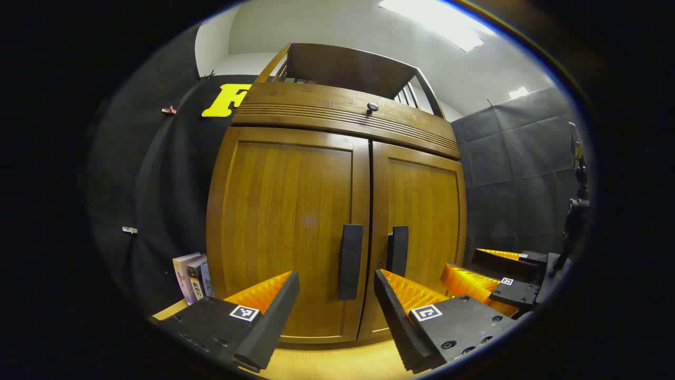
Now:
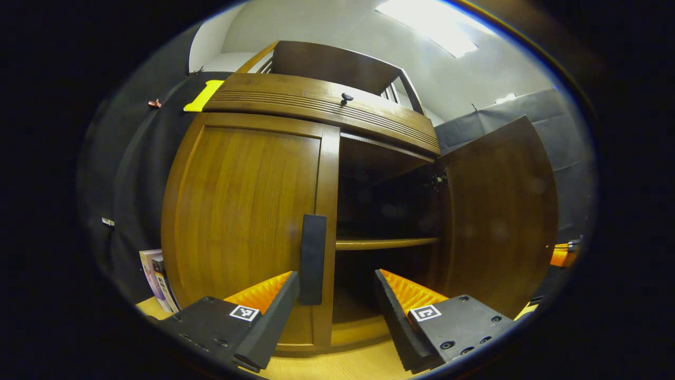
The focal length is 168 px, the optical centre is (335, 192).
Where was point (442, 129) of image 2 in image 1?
[460, 125]
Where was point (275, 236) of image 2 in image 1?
[316, 243]
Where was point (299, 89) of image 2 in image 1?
[325, 100]
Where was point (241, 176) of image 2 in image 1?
[282, 190]
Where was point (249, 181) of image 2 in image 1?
[290, 195]
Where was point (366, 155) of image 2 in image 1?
hidden
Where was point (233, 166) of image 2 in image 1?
[274, 182]
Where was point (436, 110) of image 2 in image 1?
[452, 102]
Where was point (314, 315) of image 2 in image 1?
[346, 309]
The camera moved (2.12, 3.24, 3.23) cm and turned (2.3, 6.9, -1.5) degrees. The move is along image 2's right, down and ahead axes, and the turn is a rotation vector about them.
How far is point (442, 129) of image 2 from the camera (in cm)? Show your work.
Match in image 1: (460, 125)
Lens distortion: too large to triangulate
Depth ≈ 109.9 cm
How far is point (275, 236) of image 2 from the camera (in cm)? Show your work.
Match in image 1: (316, 243)
Lens distortion: too large to triangulate
Depth ≈ 21.9 cm
